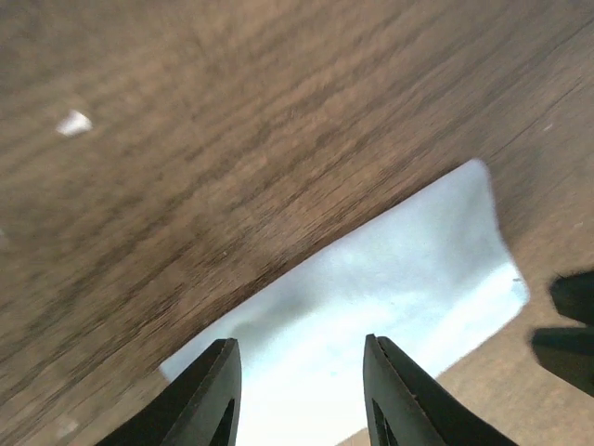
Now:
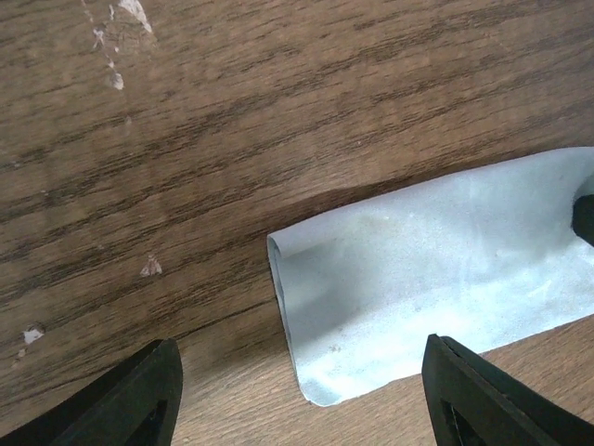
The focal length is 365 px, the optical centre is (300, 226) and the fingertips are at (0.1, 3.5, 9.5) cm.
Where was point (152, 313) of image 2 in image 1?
out of view
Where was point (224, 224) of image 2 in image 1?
[122, 367]
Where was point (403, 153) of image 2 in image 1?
[270, 246]
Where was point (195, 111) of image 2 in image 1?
[61, 283]
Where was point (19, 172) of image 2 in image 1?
out of view
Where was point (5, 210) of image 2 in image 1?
out of view
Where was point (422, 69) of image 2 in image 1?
[263, 169]
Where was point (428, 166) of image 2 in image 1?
[299, 248]
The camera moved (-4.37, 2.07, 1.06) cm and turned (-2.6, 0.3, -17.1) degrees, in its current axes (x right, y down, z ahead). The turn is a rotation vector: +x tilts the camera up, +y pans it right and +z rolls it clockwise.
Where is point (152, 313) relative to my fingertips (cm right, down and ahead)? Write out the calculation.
Match in image 1: out of view, so can't triangulate
Depth by eye ≈ 10.0 cm
Right of the camera = (x - centre x) · depth / focal length = (152 - 300) · 10.0 / 365 = -4.1 cm
Down from the camera = (y - centre y) · depth / focal length = (313 - 226) · 10.0 / 365 = 2.4 cm
From the fingertips = (right, down, depth) - fingertips = (-4.1, 2.4, 10.0) - (0.1, 3.5, 9.5) = (-4.2, -1.1, 0.5) cm
Between the fingers? maybe
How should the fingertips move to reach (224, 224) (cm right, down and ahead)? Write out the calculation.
Match in image 1: (122, 367)
Lens distortion: small
Without the rotation = (122, 367) rotated by (2.6, -0.3, 17.1) degrees = (91, 291)
Shift in x = 91 - 224 = -133 px
Pixels from centre = 91 - 300 = -209 px
Depth = (focal length · move right - pixels from centre · move ahead) / shift = (365 · (-4.37) - (-209) · 1.06) / (-133) = (-1595.05 - (-221.54)) / (-133) = -1373.51 / (-133) = 10.3 cm
Right of the camera = (x - centre x) · depth / focal length = (224 - 300) · 10.3 / 365 = -2.1 cm
Down from the camera = (y - centre y) · depth / focal length = (224 - 226) · 10.3 / 365 = -0.1 cm
From the fingertips = (right, down, depth) - fingertips = (-2.1, -0.1, 10.3) - (0.1, 3.5, 9.5) = (-2.2, -3.6, 0.8) cm
Between the fingers? no
